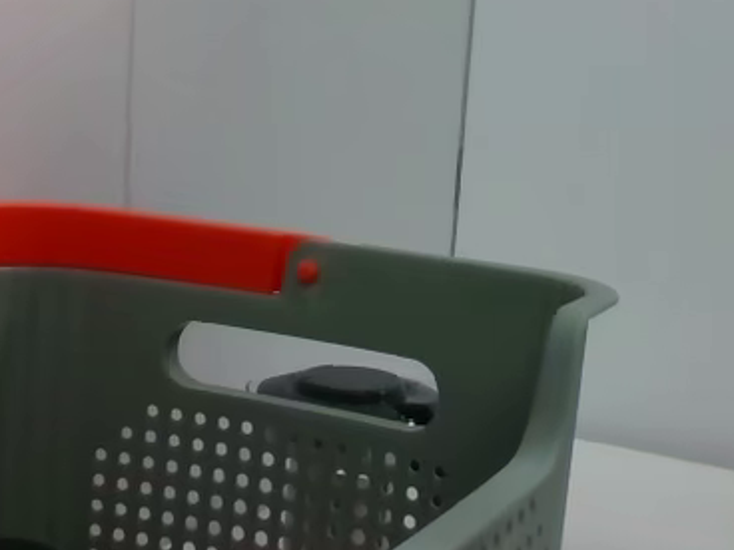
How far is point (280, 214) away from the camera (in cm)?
96.5

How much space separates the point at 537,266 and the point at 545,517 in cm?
56.2

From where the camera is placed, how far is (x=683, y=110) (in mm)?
829

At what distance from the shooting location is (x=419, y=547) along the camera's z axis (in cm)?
25.0

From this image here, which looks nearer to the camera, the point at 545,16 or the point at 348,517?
the point at 348,517

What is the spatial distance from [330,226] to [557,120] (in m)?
0.198

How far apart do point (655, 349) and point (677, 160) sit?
0.136 meters

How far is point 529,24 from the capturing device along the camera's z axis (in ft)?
2.859

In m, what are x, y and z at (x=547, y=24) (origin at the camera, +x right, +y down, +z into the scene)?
(0.130, -0.181, 0.865)

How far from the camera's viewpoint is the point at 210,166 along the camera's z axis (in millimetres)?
961

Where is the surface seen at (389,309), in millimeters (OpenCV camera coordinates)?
(8, 12, 425)

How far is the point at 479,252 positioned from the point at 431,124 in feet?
0.336

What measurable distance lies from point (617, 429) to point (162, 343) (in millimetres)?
492

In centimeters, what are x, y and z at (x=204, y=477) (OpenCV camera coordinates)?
(-6.0, 7.5, 46.1)

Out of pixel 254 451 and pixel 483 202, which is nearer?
pixel 254 451

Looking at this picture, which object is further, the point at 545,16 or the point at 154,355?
the point at 545,16

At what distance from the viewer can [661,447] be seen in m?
0.862

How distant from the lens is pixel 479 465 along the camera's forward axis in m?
0.409

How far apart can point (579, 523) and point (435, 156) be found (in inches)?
12.62

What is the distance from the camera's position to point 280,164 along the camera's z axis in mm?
958

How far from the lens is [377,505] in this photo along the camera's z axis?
0.428 metres
